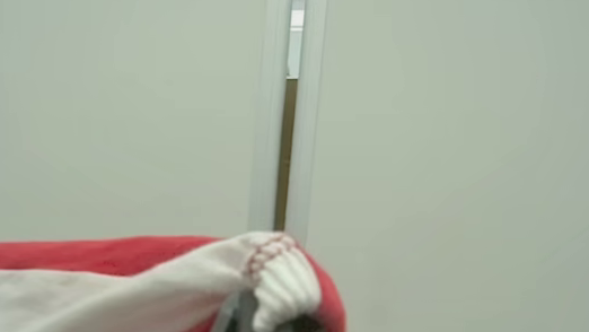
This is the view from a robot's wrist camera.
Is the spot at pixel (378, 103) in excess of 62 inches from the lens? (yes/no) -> No.
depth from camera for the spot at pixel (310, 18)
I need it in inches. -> 31.0
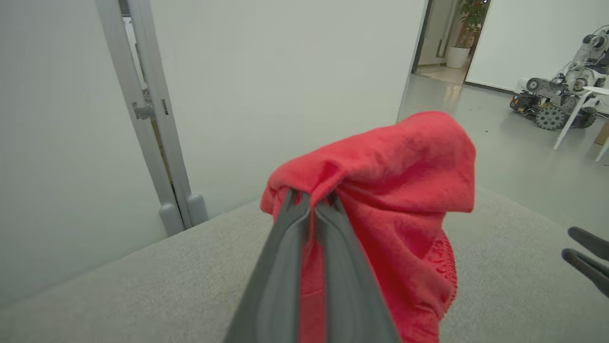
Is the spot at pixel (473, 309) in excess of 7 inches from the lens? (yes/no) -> Yes.
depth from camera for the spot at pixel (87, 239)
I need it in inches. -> 19.0
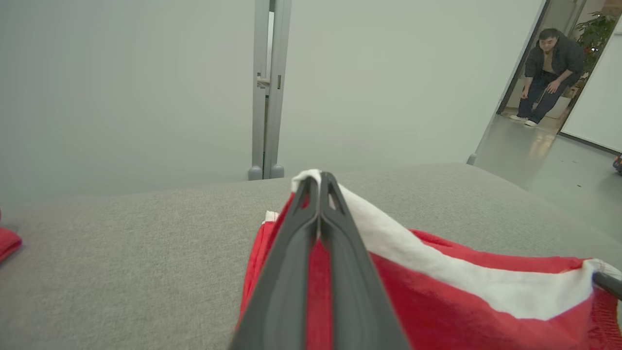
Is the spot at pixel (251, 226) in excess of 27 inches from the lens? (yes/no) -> No.
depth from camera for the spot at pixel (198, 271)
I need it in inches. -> 8.8
